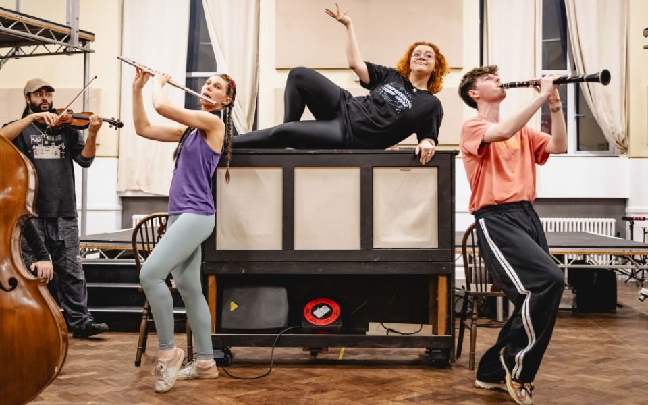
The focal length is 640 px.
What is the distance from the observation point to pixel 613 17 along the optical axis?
23.5ft

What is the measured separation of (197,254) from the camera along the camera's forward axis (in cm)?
294

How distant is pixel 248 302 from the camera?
332 cm

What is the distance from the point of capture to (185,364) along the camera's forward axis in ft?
10.7

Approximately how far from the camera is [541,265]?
2506mm

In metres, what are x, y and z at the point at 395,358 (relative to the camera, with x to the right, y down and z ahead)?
(0.39, 0.85, 3.48)

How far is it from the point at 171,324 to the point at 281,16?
16.6 feet

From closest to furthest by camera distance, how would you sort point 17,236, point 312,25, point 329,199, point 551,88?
1. point 17,236
2. point 551,88
3. point 329,199
4. point 312,25

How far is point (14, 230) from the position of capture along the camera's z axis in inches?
75.8

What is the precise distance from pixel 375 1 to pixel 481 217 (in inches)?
192

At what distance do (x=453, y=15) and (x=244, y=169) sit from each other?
462 centimetres

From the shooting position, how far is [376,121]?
326 centimetres

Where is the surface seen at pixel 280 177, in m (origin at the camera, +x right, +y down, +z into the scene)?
(-0.22, -0.13, 3.26)

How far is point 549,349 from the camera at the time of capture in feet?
12.3

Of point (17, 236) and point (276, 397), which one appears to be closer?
point (17, 236)

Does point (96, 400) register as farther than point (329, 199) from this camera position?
No

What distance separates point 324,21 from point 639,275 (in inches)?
178

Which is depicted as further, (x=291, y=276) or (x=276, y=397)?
(x=291, y=276)

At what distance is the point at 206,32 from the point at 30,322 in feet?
21.1

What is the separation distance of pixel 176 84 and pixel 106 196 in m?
4.90

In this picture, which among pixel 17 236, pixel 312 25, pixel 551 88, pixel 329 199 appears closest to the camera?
pixel 17 236

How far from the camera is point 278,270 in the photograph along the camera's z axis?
3.22 m

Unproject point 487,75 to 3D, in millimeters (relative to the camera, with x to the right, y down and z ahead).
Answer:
(718, -558, 2814)
